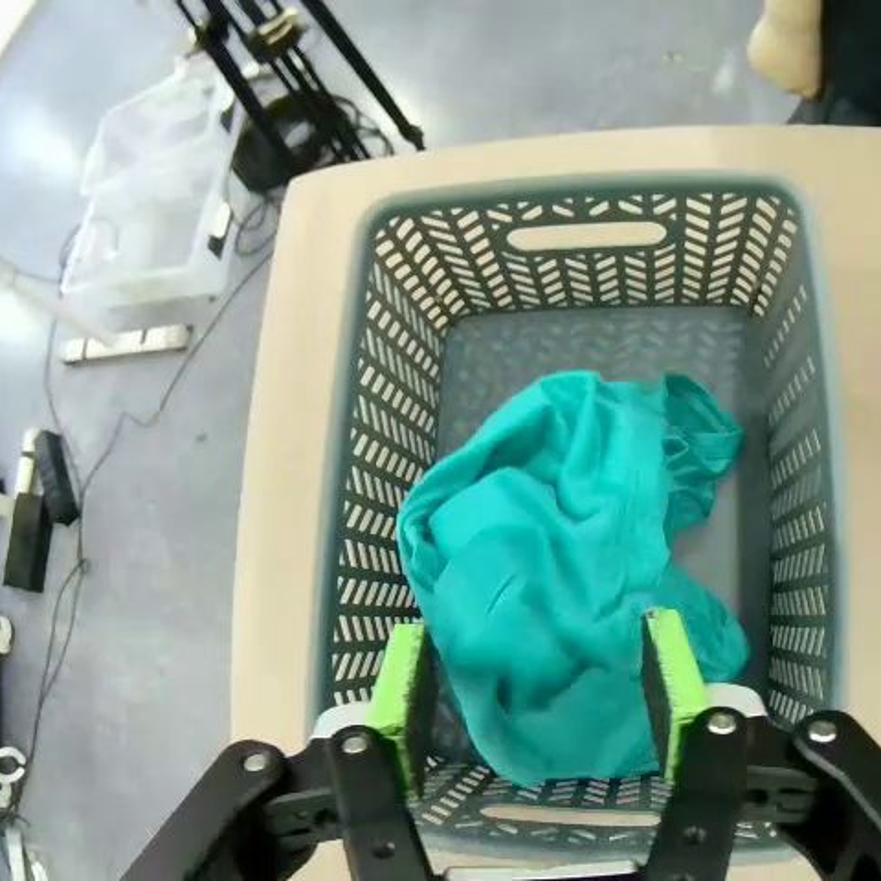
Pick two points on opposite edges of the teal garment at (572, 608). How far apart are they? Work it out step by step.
Real size ≈ 20.1 cm
Edge pixels: (566, 373), (577, 777)
Size in pixels = √((577 - 566)² + (777 - 373)²) = 404 px
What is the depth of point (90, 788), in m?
1.31
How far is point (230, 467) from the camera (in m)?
1.44
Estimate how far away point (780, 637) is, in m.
0.32
